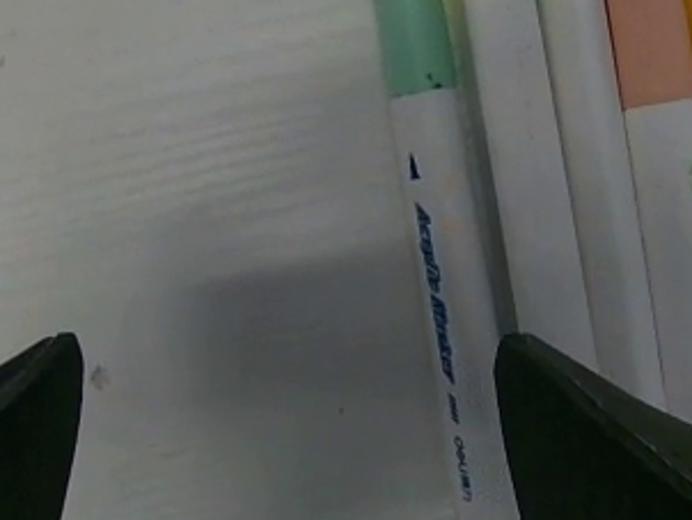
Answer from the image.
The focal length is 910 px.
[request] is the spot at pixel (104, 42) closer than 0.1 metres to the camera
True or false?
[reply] false
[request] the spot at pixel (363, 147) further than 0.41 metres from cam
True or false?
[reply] false
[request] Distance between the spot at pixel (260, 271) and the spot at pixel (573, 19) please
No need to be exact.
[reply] distance from the spot at pixel (260, 271) to the spot at pixel (573, 19) is roughly 0.08 metres
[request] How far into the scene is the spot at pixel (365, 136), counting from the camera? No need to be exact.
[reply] The spot at pixel (365, 136) is at a depth of 0.17 metres.
